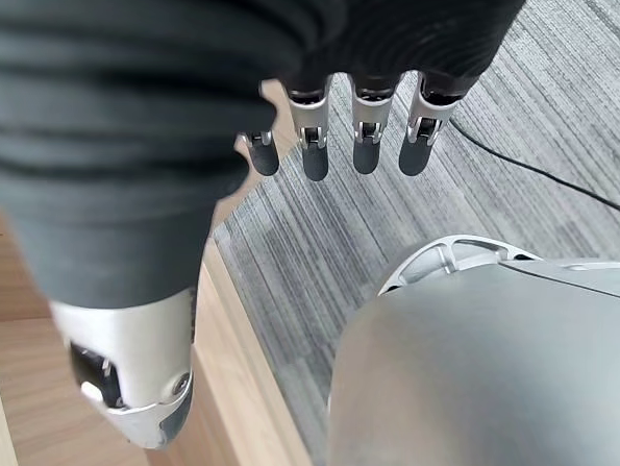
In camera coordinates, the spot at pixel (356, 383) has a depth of 0.169 m.
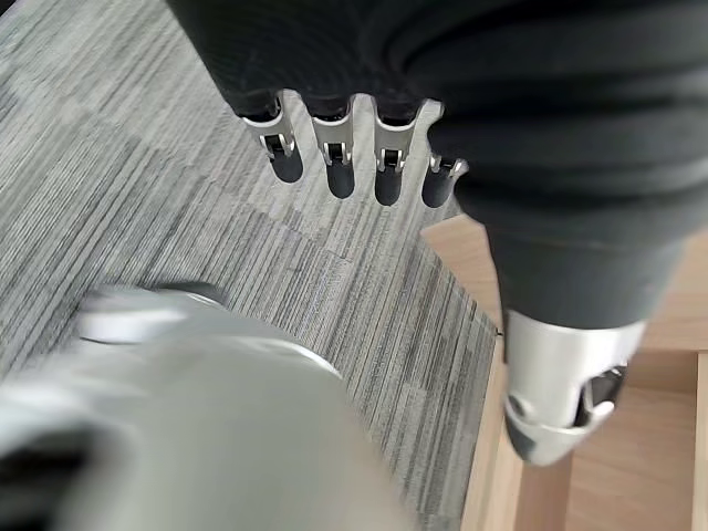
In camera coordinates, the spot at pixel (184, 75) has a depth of 0.597 m.
